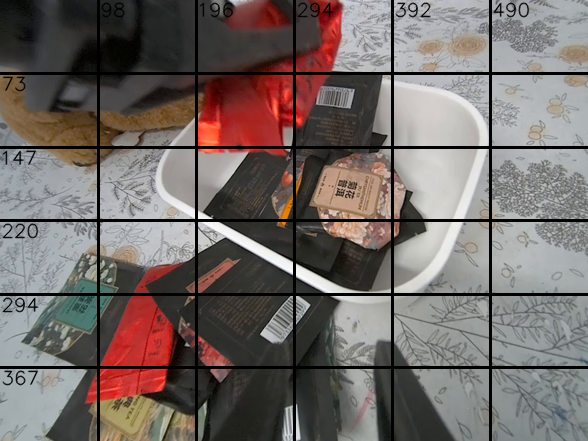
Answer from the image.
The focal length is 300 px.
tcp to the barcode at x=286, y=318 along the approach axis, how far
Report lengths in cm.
8.3
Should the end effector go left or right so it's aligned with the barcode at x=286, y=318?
left
